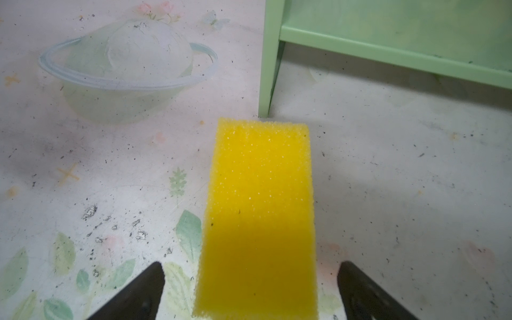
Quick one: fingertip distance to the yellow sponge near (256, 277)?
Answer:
around 0.9 centimetres
